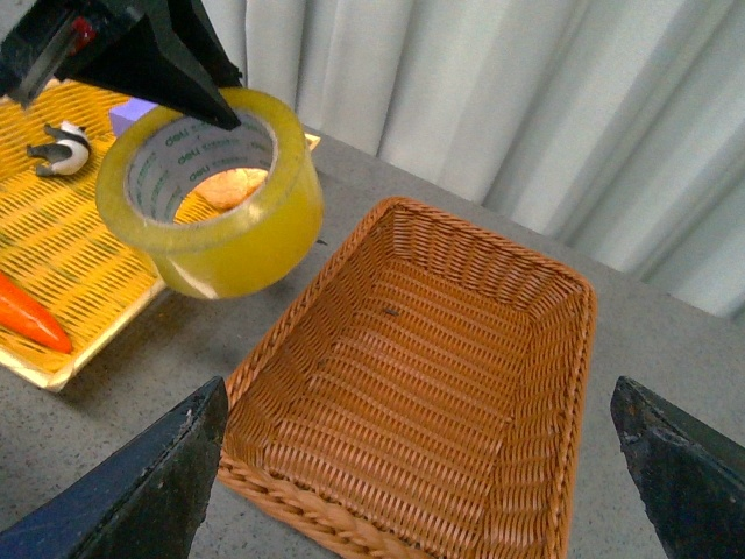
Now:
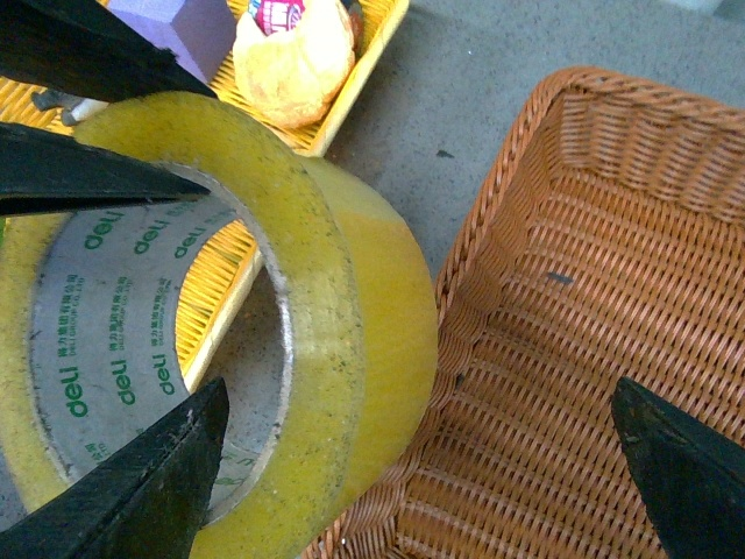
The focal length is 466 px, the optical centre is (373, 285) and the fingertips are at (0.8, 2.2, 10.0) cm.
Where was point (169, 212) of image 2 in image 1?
[204, 146]
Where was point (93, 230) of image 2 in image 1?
[173, 135]
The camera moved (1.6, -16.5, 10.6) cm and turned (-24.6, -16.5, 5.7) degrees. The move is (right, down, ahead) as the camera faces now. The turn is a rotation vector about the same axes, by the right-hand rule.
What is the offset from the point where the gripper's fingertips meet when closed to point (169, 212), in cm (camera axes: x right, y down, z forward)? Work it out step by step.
Same point in image 1: (204, 146)
Lens distortion: small
Corrected for the turn = (204, 146) rotated by (24.6, 16.5, -5.7) degrees = (298, -85)
Shift in y = -85 - 212 = -297 px
Pixels from centre = -85 - 285 = -370 px
Depth = (focal length · move down - pixels from centre · move ahead) / shift = (466 · (-16.5) - (-370) · 10.6) / (-297) = (-7689 - (-3922)) / (-297) = -3767 / (-297) = 12.7 cm
Right of the camera = (x - centre x) · depth / focal length = (169 - 373) · 12.7 / 466 = -5.6 cm
Down from the camera = (y - centre y) · depth / focal length = (212 - 285) · 12.7 / 466 = -2.0 cm
Offset = (right, down, depth) - fingertips = (-5.6, -2.0, 12.7) - (0.8, 2.2, 10.0) = (-6.4, -4.2, 2.7) cm
Between the fingers? no
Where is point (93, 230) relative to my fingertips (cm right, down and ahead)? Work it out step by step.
Same point in image 1: (173, 135)
Lens distortion: small
Corrected for the turn = (173, 135) rotated by (24.6, 16.5, -5.7) degrees = (263, -91)
Shift in y = -91 - 230 = -321 px
Pixels from centre = -91 - 285 = -376 px
Depth = (focal length · move down - pixels from centre · move ahead) / shift = (466 · (-16.5) - (-376) · 10.6) / (-321) = (-7689 - (-3985.6)) / (-321) = -3703.4 / (-321) = 11.5 cm
Right of the camera = (x - centre x) · depth / focal length = (93 - 373) · 11.5 / 466 = -6.9 cm
Down from the camera = (y - centre y) · depth / focal length = (230 - 285) · 11.5 / 466 = -1.4 cm
Offset = (right, down, depth) - fingertips = (-6.9, -1.4, 11.5) - (0.8, 2.2, 10.0) = (-7.7, -3.6, 1.5) cm
Between the fingers? no
